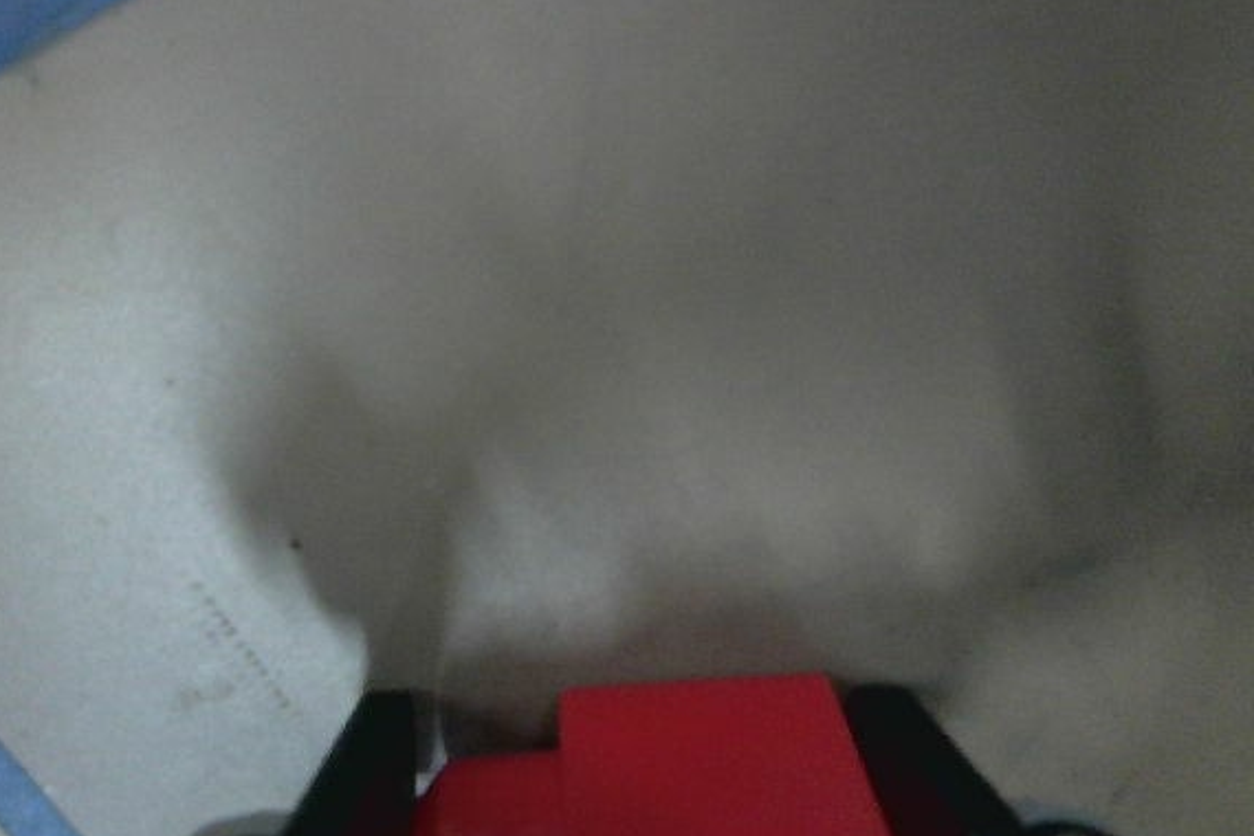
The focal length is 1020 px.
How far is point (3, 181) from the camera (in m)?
0.113
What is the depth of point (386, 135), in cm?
11.2
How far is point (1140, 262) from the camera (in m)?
0.119
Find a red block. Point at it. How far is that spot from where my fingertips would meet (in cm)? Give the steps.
Where the fingertips would meet: at (629, 731), depth ≈ 16.0 cm
Red block: at (729, 782), depth ≈ 12.5 cm
Ahead = object depth - fingertip depth = 12.5 - 16.0 = -3.5 cm
Right of the fingertips ≈ 1.0 cm
Down from the fingertips ≈ -0.6 cm
Total distance = √(ahead² + right² + down²) = √((-3.5)² + 1.0² + (-0.6)²) = 3.7 cm
